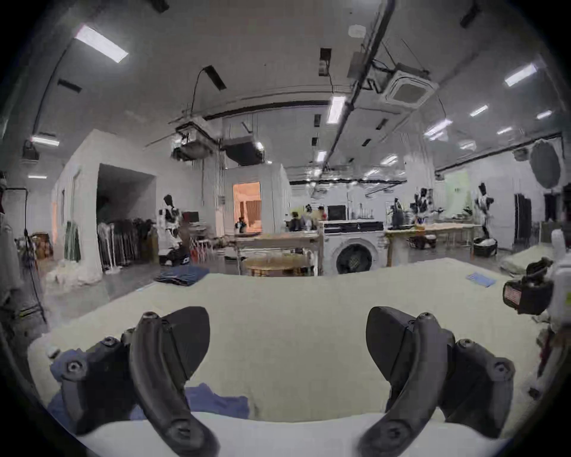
[request] From this vantage point, how far off is pixel (396,144) in metres? Leave out the unit.
[reply] 6.33
[request] From the camera's point of view, is pixel (150,204) more than 1.7m away?
[reply] Yes.
[request] Where along the depth axis is pixel (371,160), counting from the camera in metres? Leave out the unit.
[reply] 8.35
[request] Report the depth value at pixel (327,289). Answer in metres. Leave out the unit.
[reply] 0.75
